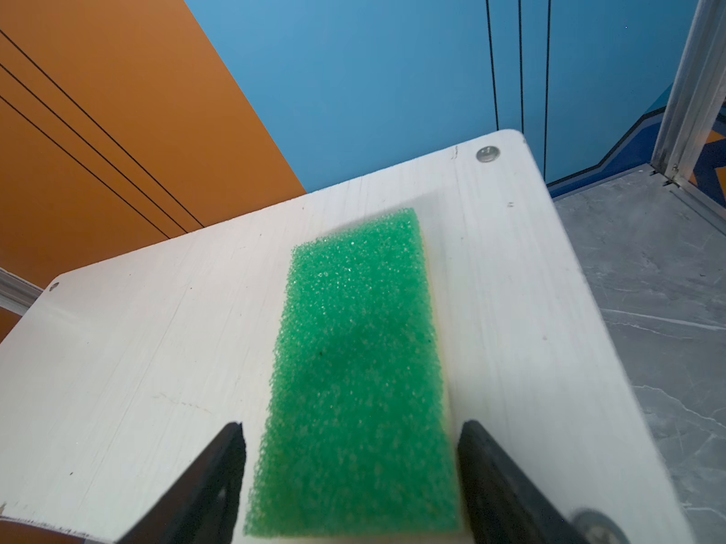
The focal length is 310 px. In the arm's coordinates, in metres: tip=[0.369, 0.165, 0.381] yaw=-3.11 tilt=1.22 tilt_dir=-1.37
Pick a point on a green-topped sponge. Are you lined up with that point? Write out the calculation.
Green-topped sponge: pixel (355, 339)
Going straight down, the gripper lands at: (359, 442)
Gap right in the image ≈ -0.001 m
Gap up in the image ≈ 0.033 m
Image right, in the arm's axes = (cos(yaw), sin(yaw)) = (cos(-3.11), sin(-3.11)) = (-1.000, -0.032)
Image up, in the arm's axes = (-sin(yaw), cos(yaw)) = (0.032, -1.000)
Move = gap right × image right + gap up × image up = -0.001 × (-1.000, -0.032) + 0.033 × (0.032, -1.000) = (0.002, -0.033) m
Target = tip + move = (0.369, 0.165) + (0.002, -0.033) = (0.371, 0.132) m
Length of the move = √(0.002² + (-0.033)²) = 0.033 m
Lined up (within 0.02 m)? 0.033 ≥ 0.02, so no
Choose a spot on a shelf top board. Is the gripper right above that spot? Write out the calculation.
Shelf top board: pixel (143, 352)
Going straight down, the gripper lands at: (359, 442)
Gap right in the image ≈ -0.165 m
Gap up in the image ≈ 0.070 m
Image right, in the arm's axes = (cos(yaw), sin(yaw)) = (cos(-3.11), sin(-3.11)) = (-1.000, -0.032)
Image up, in the arm's axes = (-sin(yaw), cos(yaw)) = (0.032, -1.000)
Move = gap right × image right + gap up × image up = -0.165 × (-1.000, -0.032) + 0.070 × (0.032, -1.000) = (0.167, -0.065) m
Target = tip + move = (0.369, 0.165) + (0.167, -0.065) = (0.536, 0.100) m
Length of the move = √(0.167² + (-0.065)²) = 0.179 m
Lined up (within 0.02 m)? 0.179 ≥ 0.02, so no
